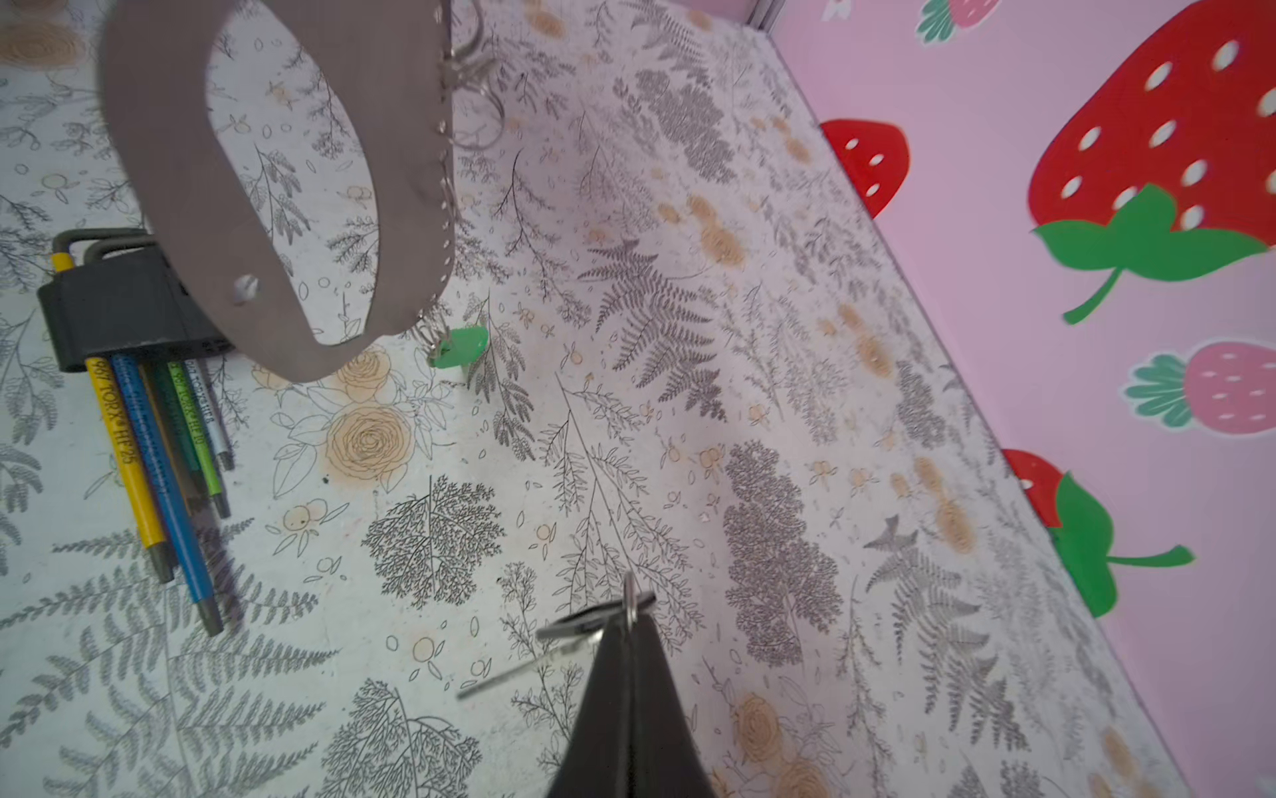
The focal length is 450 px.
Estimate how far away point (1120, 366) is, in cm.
38.2
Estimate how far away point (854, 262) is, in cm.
47.4
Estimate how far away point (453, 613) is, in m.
0.214
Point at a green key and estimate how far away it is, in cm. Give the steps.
Pixel: (460, 344)
Endpoints: (433, 349), (489, 345)
Apparent size = sqrt((489 - 433)**2 + (349 - 345)**2) = 56 px
Real size ~ 3.3 cm
Depth = focal length * real size / apparent size = 450 * 3.3 / 56 = 26.5 cm
